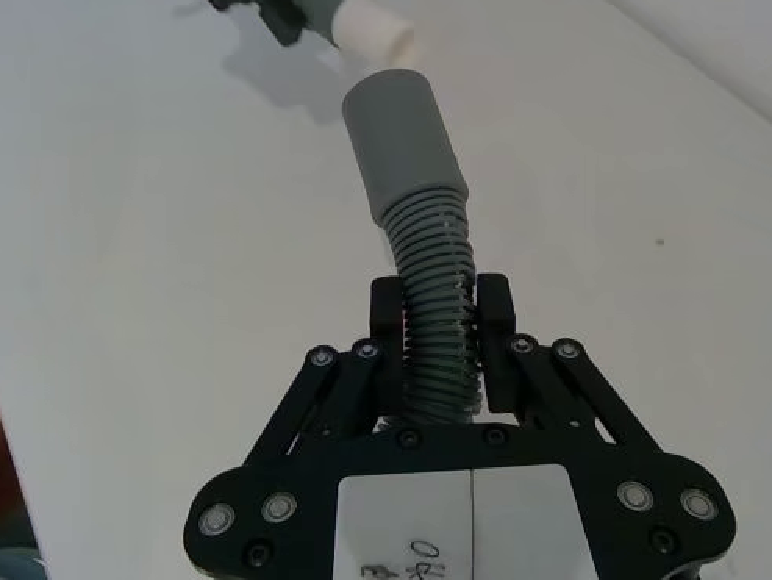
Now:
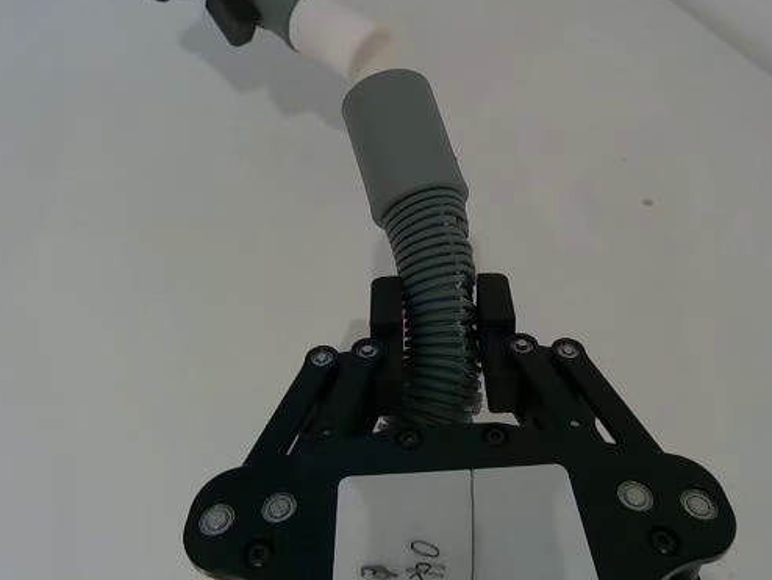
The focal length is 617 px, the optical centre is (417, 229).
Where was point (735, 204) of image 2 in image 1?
[749, 255]
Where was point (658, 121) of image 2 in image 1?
[674, 180]
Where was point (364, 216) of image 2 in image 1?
hidden
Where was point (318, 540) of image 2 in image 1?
on the gripper
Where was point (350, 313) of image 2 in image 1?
hidden
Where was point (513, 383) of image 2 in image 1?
on the gripper
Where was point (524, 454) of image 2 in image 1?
on the gripper
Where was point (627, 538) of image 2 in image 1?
on the gripper
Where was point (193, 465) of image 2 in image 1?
hidden
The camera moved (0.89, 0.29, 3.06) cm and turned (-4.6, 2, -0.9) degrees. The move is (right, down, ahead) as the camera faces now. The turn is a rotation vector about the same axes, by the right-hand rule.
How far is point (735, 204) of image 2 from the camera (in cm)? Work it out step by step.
In image 1: (749, 255)
Lens distortion: small
Corrected for the turn = (749, 255) rotated by (4.6, -2, 0.9) degrees = (722, 210)
Shift in x = 722 - 735 = -13 px
Pixels from centre = 722 - 417 = 305 px
Depth = (focal length * move right - pixels from centre * move ahead) / shift = (617 * 0.89 - 305 * 3.06) / (-13) = (549.13 - 933.3) / (-13) = -384.17 / (-13) = 29.6 cm
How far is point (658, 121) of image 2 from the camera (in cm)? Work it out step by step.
In image 1: (674, 180)
Lens distortion: small
Corrected for the turn = (674, 180) rotated by (4.6, -2, 0.9) degrees = (652, 135)
Shift in y = 135 - 121 = 14 px
Pixels from centre = 135 - 229 = -94 px
Depth = (focal length * move down - pixels from centre * move ahead) / shift = (617 * 0.29 - (-94) * 3.06) / 14 = (178.93 - (-287.64)) / 14 = 466.57 / 14 = 33.3 cm
